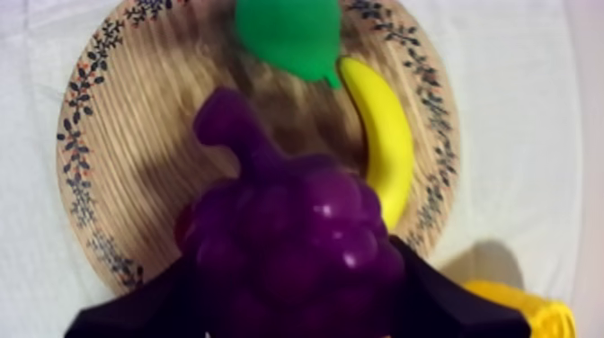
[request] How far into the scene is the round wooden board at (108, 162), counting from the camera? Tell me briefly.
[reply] Maybe 20.9 centimeters.
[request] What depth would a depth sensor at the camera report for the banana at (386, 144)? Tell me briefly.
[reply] Estimated at 22.8 centimeters.
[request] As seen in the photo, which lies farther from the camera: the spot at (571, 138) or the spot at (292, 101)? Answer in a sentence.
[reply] The spot at (571, 138) is deeper.
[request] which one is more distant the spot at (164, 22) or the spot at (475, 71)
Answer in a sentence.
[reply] That would be the spot at (475, 71).
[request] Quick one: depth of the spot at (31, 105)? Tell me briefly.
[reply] 19.1 centimeters.
